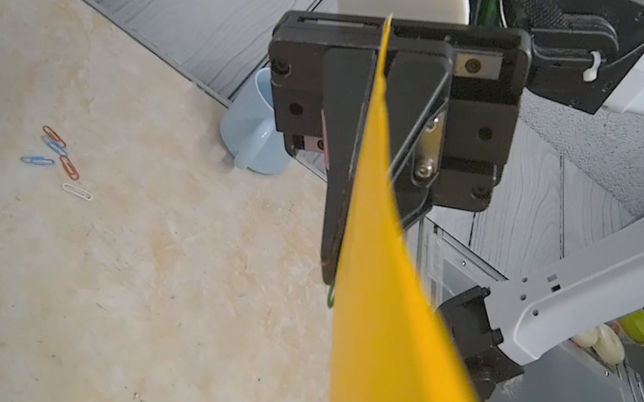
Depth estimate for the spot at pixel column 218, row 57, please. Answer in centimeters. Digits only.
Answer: 72
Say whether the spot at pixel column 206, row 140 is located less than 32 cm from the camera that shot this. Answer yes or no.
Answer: No.
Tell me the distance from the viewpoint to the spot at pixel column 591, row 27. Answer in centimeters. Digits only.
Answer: 25
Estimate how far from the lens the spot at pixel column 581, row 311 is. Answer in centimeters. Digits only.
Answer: 44
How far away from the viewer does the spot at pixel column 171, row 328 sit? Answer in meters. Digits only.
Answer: 0.45
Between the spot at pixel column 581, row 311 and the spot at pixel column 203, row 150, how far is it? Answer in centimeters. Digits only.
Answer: 43
